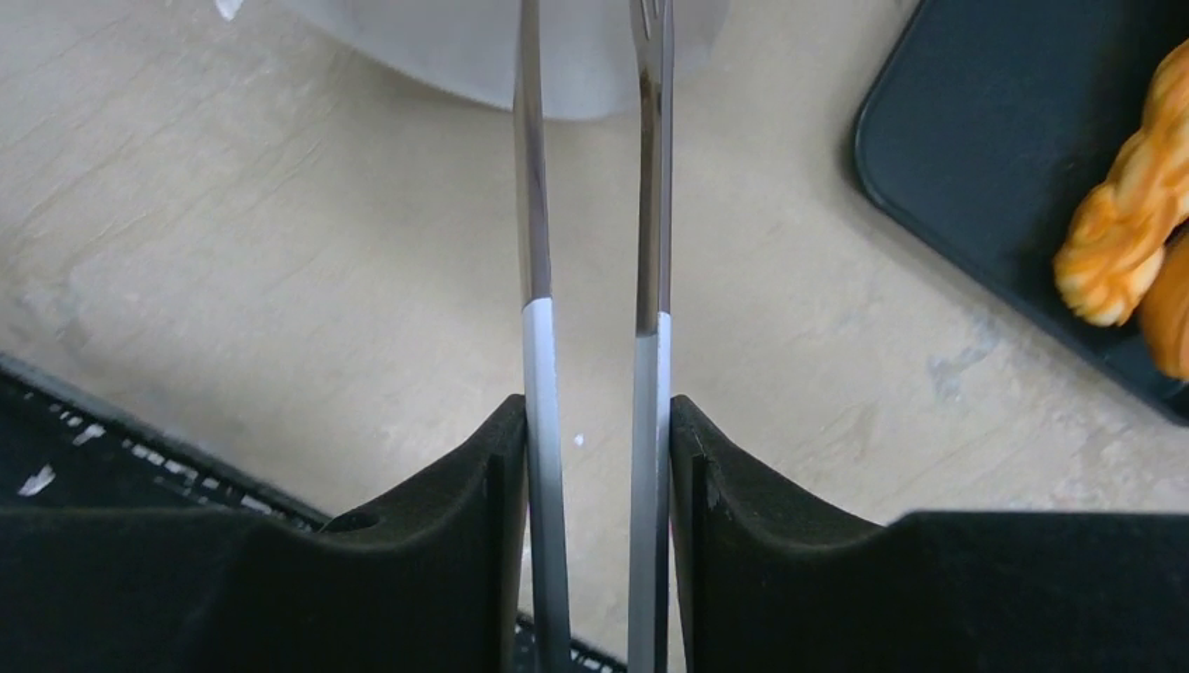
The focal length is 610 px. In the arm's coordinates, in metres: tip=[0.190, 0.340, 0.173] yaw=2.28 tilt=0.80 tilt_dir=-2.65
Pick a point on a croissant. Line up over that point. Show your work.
Croissant: pixel (1133, 209)
Spot straight below the gripper: (535, 339)
Error right in the image: about 0.341 m
Error up in the image: about 0.069 m
Image right, in the arm's axes = (cos(yaw), sin(yaw)) = (cos(2.28), sin(2.28)) = (-0.651, 0.759)
Image up, in the arm's axes = (-sin(yaw), cos(yaw)) = (-0.759, -0.651)
Move = error right * image right + error up * image up = 0.341 * (-0.651, 0.759) + 0.069 * (-0.759, -0.651) = (-0.274, 0.214) m
Target = tip + move = (0.190, 0.340) + (-0.274, 0.214) = (-0.084, 0.554) m
Length of the move = sqrt((-0.274)^2 + 0.214^2) = 0.348 m
Already lined up (within 0.02 m)? 0.348 >= 0.02, so no
